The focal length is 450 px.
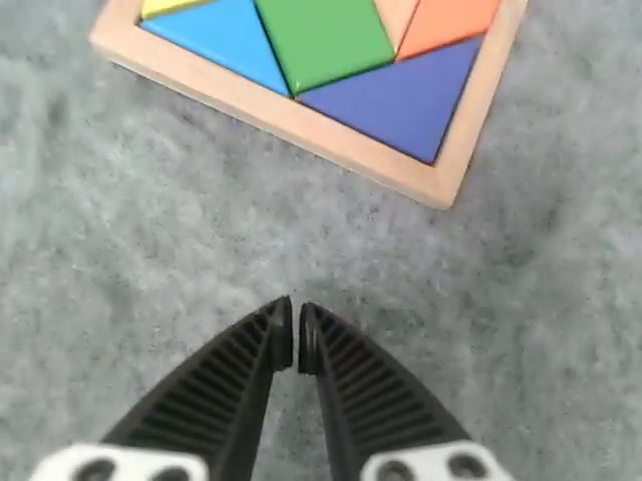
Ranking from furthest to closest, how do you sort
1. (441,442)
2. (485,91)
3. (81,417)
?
(485,91)
(81,417)
(441,442)

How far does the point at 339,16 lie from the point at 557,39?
0.263ft

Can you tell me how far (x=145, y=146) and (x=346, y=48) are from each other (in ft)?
0.226

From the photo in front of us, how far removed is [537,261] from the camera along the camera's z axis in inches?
6.01

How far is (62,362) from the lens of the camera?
0.422ft

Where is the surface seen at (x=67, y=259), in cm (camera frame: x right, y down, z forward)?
(-7.1, 0.7, 13.2)

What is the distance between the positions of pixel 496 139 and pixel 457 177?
2.5cm

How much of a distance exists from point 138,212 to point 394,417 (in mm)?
94

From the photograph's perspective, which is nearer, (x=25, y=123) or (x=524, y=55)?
(x=25, y=123)

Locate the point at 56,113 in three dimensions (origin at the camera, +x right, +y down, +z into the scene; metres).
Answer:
(-0.077, -0.036, 0.136)

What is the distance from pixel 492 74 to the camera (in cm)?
15.1

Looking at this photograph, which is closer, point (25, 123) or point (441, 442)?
point (441, 442)

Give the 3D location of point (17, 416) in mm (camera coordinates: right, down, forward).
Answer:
(-82, 50, 125)

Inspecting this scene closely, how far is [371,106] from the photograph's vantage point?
0.475 feet

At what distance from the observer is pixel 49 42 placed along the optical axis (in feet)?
0.454

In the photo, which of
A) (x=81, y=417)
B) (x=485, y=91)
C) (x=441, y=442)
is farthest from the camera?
(x=485, y=91)

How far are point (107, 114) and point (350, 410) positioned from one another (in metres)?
0.111

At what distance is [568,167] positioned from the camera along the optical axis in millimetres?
158

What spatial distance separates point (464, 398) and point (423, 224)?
5.6 cm

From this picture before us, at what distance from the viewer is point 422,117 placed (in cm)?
14.7

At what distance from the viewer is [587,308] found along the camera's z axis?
0.154 meters

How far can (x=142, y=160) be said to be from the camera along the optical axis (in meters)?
0.138

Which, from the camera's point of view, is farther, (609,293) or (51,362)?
(609,293)
